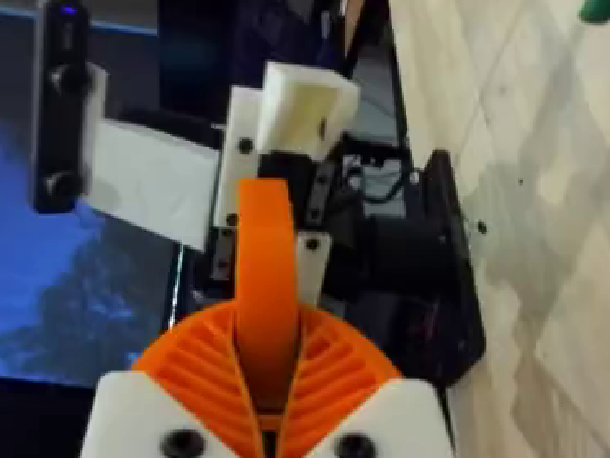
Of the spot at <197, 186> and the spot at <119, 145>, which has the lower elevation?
the spot at <197, 186>
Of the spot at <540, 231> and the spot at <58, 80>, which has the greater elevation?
the spot at <58, 80>
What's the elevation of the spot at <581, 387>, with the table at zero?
about 0 centimeters
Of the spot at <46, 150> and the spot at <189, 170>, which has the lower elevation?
the spot at <189, 170>
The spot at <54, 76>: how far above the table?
about 30 centimeters
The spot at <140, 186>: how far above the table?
about 24 centimeters
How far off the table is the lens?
about 20 centimeters
